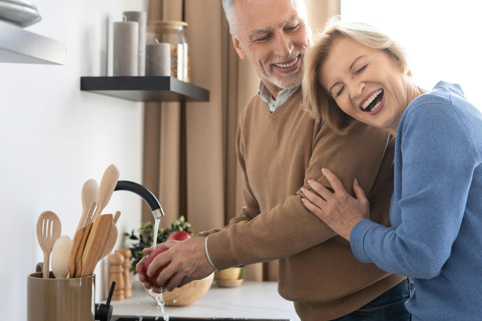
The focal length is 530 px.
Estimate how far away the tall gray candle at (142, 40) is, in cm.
184.9
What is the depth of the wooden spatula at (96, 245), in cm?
109.4
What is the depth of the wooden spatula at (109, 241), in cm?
113.6
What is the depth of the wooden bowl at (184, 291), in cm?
177.0
